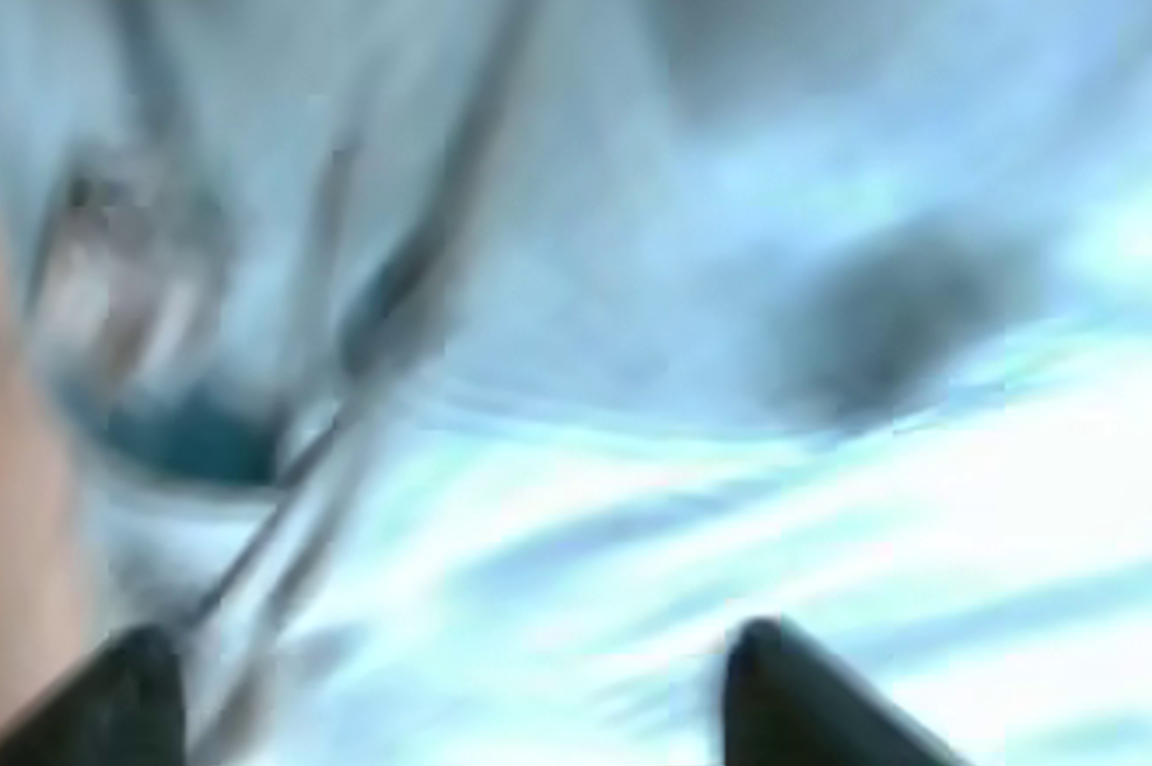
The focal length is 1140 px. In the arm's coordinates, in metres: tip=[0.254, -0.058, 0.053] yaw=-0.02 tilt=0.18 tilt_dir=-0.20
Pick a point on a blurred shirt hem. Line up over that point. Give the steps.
Blurred shirt hem: pixel (796, 173)
Where the gripper would land: (361, 287)
Gap right in the image ≈ 0.062 m
Gap up in the image ≈ 0.013 m
Image right, in the arm's axes = (cos(yaw), sin(yaw)) = (cos(-0.02), sin(-0.02)) = (1.000, -0.020)
Image up, in the arm's axes = (-sin(yaw), cos(yaw)) = (0.020, 1.000)
Move = gap right × image right + gap up × image up = 0.062 × (1.000, -0.020) + 0.013 × (0.020, 1.000) = (0.062, 0.012) m
Goal = tip + move = (0.254, -0.058) + (0.062, 0.012) = (0.316, -0.046) m
Distance to move = √(0.062² + 0.012²) = 0.063 m
Lined up already (within 0.02 m)? 0.063 ≥ 0.02, so no
